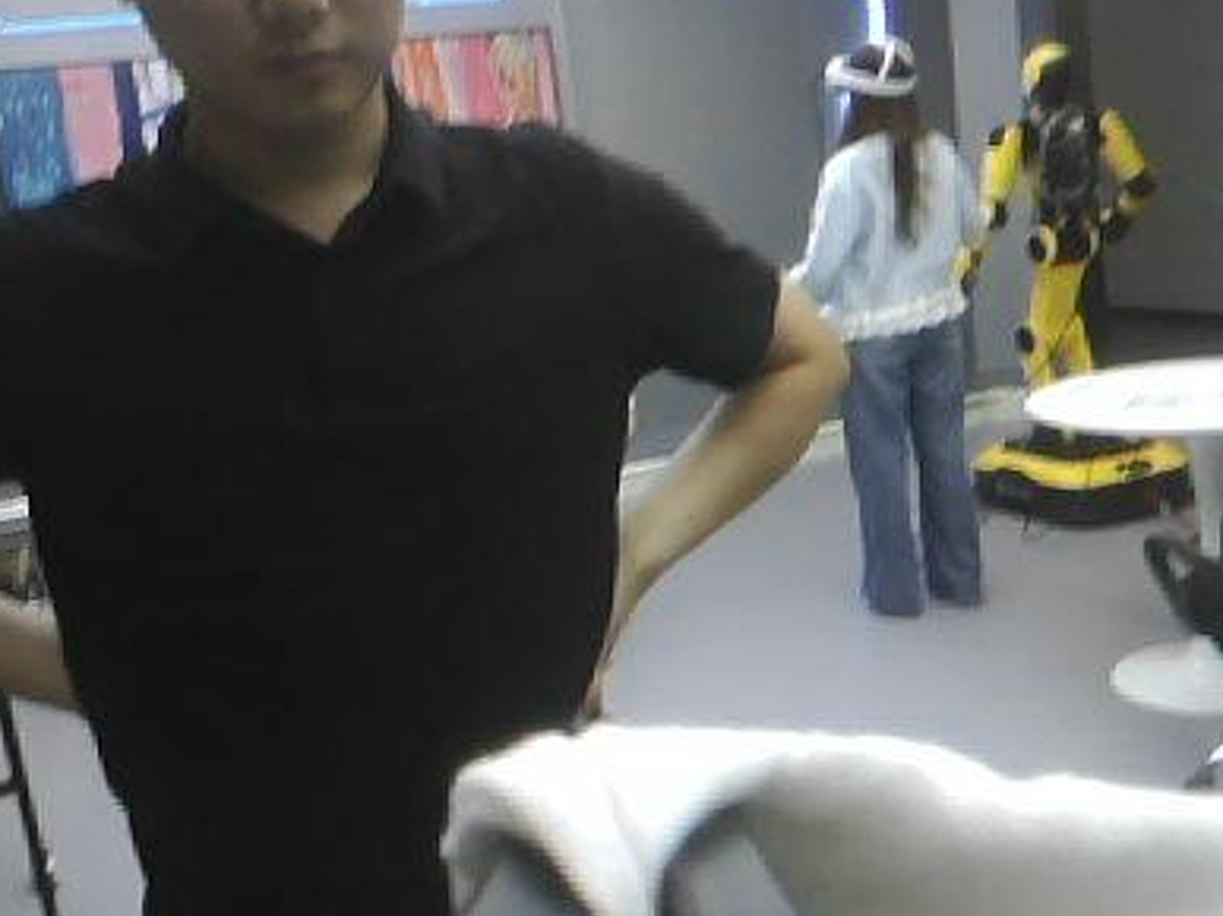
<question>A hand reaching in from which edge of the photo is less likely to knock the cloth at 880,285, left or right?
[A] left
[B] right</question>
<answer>[A]</answer>
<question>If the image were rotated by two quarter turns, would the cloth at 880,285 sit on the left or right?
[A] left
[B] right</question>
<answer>[A]</answer>
